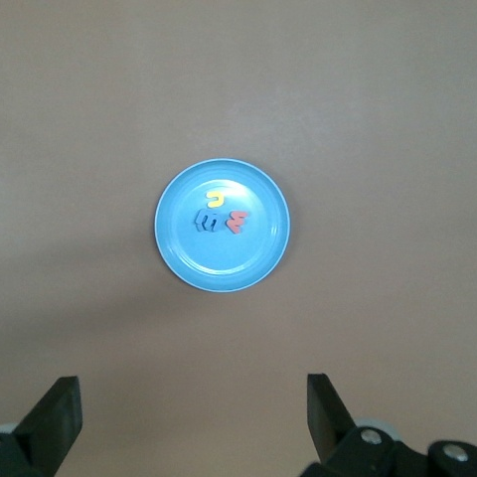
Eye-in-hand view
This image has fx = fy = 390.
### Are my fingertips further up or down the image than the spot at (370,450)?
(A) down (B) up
B

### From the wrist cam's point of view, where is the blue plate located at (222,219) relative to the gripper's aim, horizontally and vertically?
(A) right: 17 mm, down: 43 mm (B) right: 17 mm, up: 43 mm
B

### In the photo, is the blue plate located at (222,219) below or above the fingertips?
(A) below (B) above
B

